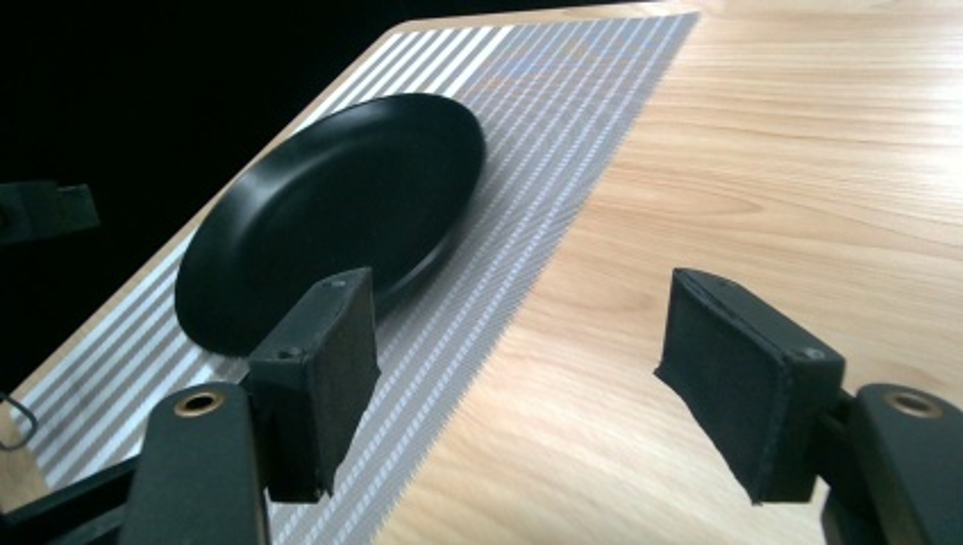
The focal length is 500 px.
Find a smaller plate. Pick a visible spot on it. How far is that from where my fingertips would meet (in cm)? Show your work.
Where the fingertips would meet: at (519, 300), depth ≈ 11.2 cm
Smaller plate: at (348, 200), depth ≈ 33.0 cm
Ahead = object depth - fingertip depth = 33.0 - 11.2 = 21.8 cm
Right of the fingertips ≈ -9.7 cm
Down from the fingertips ≈ -5.4 cm
Total distance = √(ahead² + right² + down²) = √(21.8² + (-9.7)² + (-5.4)²) = 24.5 cm
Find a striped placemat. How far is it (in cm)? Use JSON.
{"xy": [553, 82], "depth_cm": 33.9}
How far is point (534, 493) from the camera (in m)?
0.178
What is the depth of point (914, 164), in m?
0.202
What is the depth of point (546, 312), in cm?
22.5
